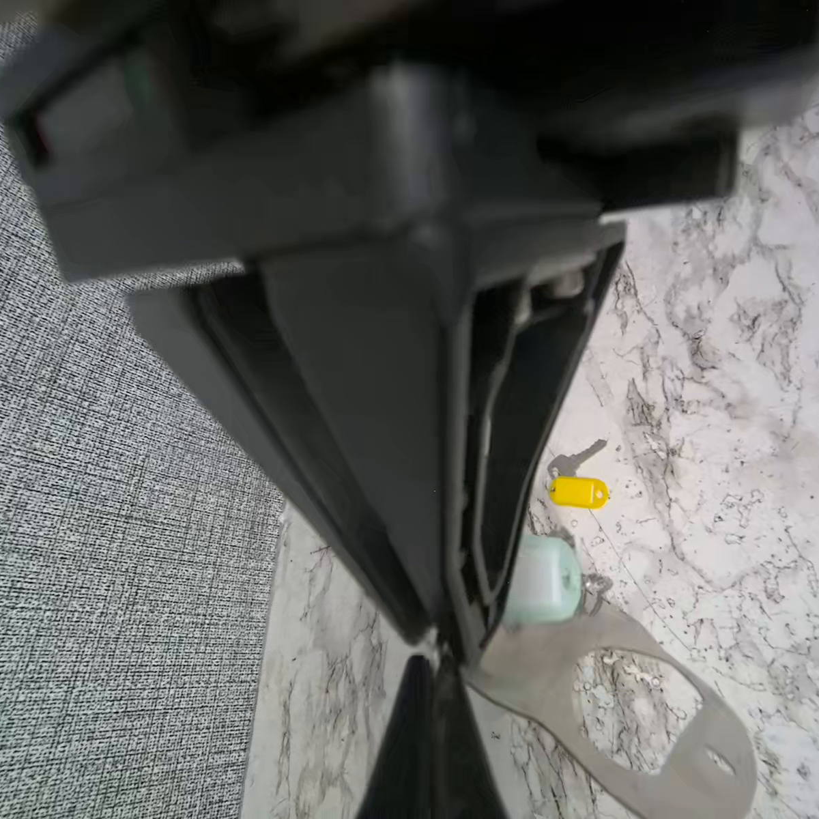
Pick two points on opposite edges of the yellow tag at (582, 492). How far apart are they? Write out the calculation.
Actual size ≈ 4.6 cm
Endpoints: (550, 489), (608, 495)
Size in the image = √((608 - 550)² + (495 - 489)²) = 58 px
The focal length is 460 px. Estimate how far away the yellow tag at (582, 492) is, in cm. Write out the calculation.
Depth = focal length × actual size / size in the image = 460 × 4.6 / 58 = 36.5 cm
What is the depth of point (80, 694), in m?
0.48
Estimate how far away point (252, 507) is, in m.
0.67
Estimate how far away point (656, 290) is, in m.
0.39
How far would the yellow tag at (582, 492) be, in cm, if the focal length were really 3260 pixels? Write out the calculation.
Depth = focal length × actual size / size in the image = 3260 × 4.6 / 58 = 258.6 cm
